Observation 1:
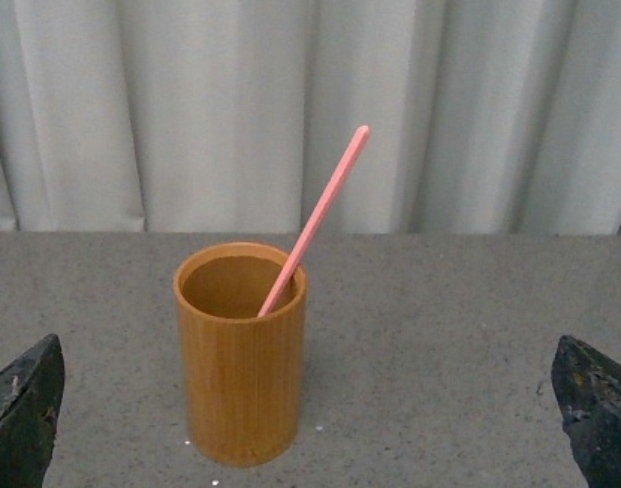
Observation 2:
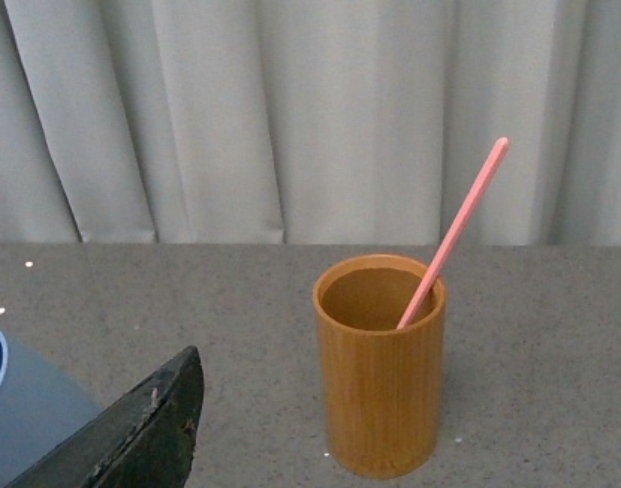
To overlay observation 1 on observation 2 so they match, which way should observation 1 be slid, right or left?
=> Right.
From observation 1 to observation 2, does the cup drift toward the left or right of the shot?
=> Right.
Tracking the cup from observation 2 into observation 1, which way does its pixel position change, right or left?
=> Left.
